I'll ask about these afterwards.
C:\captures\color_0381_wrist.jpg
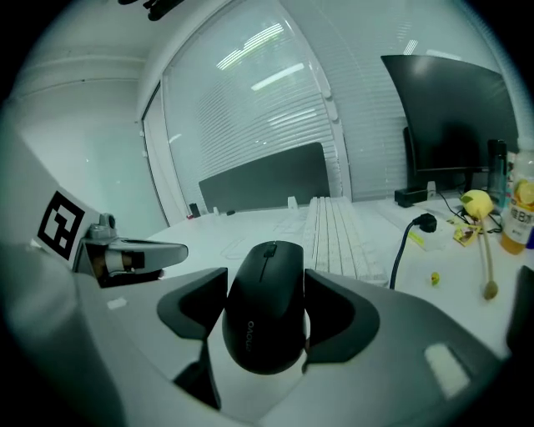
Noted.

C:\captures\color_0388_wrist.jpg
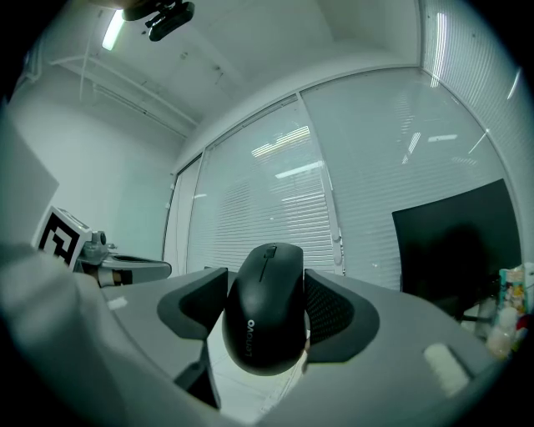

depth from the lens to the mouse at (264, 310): 3.0 inches
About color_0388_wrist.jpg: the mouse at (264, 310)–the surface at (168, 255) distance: 81.1 inches
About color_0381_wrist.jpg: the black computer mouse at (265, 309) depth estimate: 2.9 inches
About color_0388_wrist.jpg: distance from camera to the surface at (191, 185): 58.6 inches
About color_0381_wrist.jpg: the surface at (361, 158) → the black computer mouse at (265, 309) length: 21.4 inches
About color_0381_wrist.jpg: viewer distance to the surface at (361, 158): 15.4 inches
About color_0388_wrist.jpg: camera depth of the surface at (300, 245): 22.1 inches
